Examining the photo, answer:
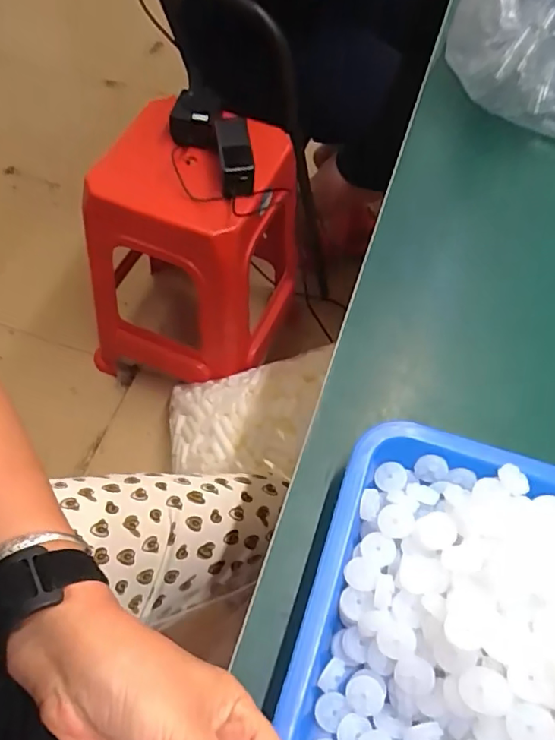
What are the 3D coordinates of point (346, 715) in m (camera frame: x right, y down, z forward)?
(0.040, 0.198, 0.288)

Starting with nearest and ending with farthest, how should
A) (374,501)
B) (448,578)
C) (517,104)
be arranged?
(448,578) < (374,501) < (517,104)

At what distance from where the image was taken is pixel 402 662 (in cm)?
28.6

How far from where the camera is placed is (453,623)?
280 mm

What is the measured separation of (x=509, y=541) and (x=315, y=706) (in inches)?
5.85

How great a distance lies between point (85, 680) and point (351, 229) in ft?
4.150

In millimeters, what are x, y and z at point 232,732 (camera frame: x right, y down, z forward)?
(-20, 165, 221)

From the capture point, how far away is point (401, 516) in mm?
341

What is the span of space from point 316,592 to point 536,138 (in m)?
0.542

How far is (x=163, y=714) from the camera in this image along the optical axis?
0.199m

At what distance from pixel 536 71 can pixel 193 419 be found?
0.714 meters

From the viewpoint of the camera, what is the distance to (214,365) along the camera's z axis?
1148 millimetres

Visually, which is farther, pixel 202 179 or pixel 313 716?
pixel 202 179

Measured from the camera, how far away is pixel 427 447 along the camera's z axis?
37.7 cm

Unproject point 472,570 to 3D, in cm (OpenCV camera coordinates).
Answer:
(10.9, 11.5, 30.5)

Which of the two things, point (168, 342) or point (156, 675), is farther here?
point (168, 342)

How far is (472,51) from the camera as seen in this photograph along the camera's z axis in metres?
0.644

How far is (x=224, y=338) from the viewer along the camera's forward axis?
1100mm

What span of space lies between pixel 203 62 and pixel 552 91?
838mm

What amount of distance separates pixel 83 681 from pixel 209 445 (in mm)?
786

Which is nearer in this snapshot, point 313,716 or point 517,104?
point 313,716

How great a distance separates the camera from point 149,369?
4.231ft

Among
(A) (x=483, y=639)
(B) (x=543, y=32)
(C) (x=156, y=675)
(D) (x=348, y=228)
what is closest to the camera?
(C) (x=156, y=675)
